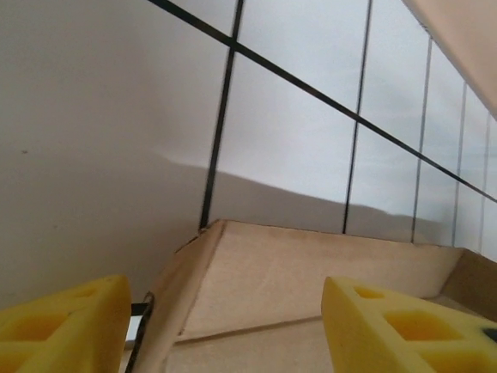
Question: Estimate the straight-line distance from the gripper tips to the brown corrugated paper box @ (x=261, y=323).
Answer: Around 0.05 m

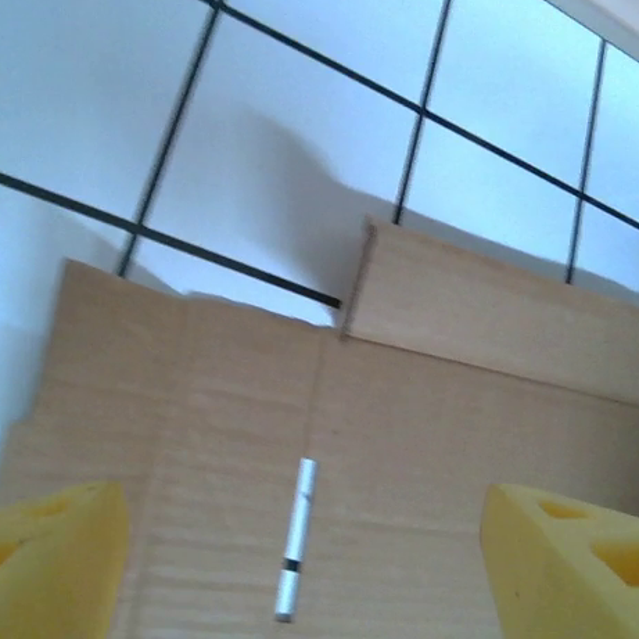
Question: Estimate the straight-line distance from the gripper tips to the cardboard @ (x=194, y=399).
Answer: Around 0.11 m

